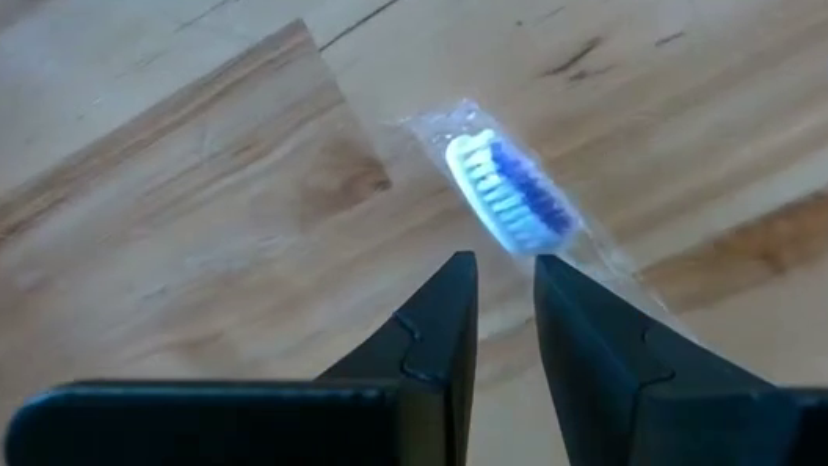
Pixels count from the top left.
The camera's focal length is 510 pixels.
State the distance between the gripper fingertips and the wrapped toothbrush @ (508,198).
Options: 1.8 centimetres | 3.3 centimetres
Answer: 1.8 centimetres
